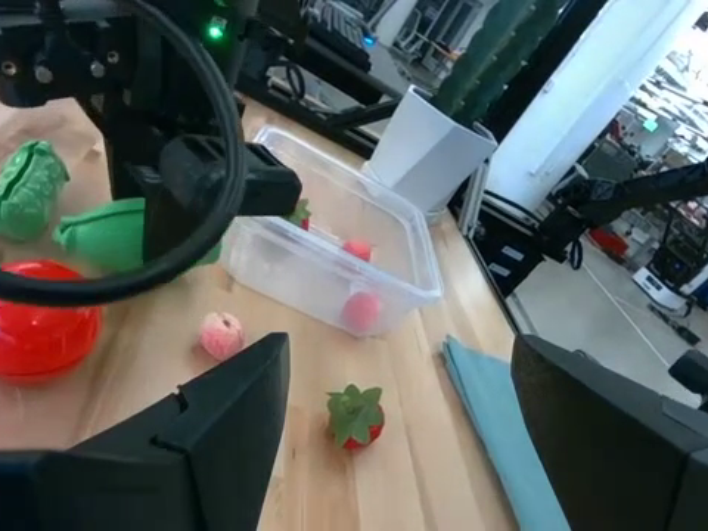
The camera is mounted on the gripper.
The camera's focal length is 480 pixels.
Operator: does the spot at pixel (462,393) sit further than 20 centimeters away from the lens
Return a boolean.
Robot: true
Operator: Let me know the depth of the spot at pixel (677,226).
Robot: 404.4 centimeters
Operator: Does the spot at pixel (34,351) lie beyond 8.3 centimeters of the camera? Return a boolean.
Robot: true
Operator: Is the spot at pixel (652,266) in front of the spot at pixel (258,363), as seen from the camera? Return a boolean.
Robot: false
